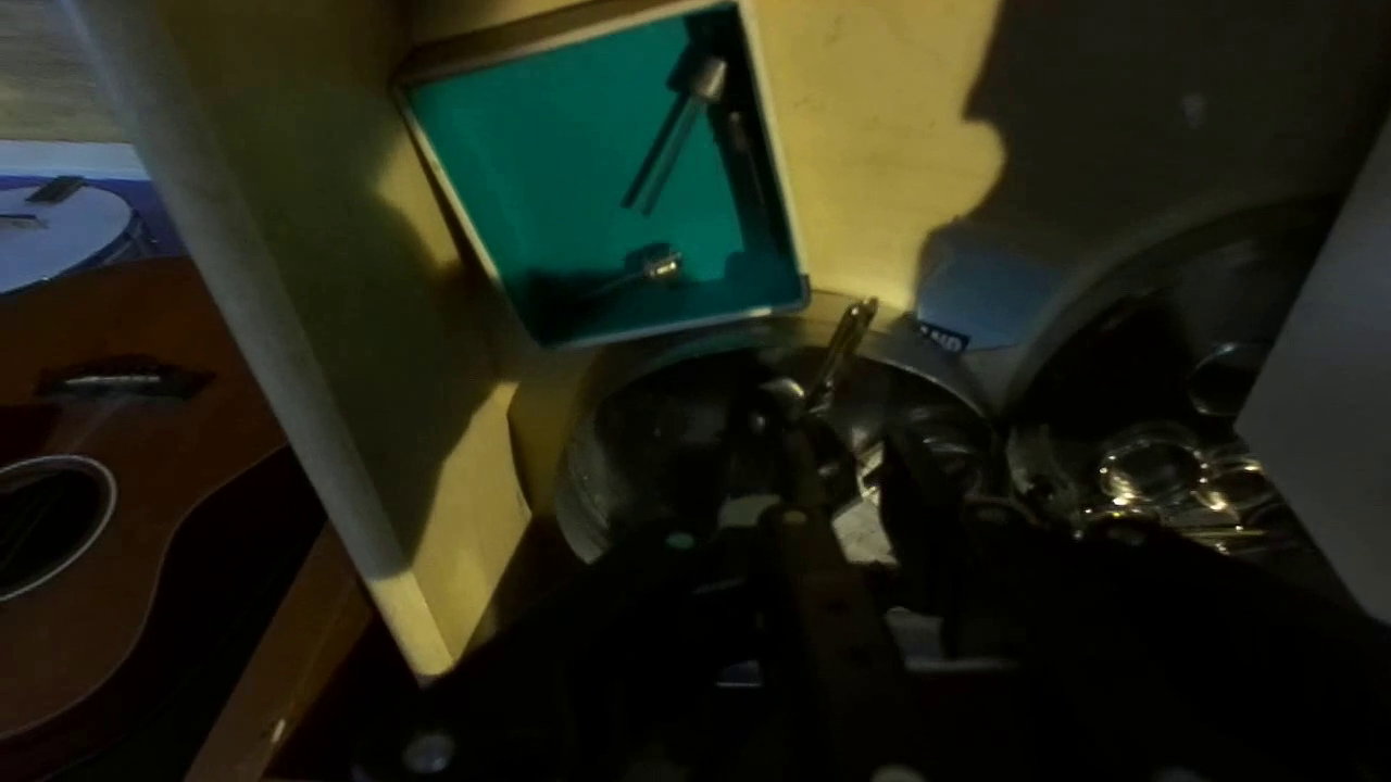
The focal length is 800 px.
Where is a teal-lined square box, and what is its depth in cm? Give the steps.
Location: (499, 153)
Endpoints: (455, 210), (771, 138)
Apparent size = √((771 − 455)² + (210 − 138)²) = 324 px
Physical size ≈ 7.0 cm
Distance from the camera = focal length × physical size / apparent size = 800 × 7.0 / 324 = 17.3 cm
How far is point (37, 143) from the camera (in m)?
1.281
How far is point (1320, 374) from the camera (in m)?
0.166
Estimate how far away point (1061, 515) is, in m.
0.239
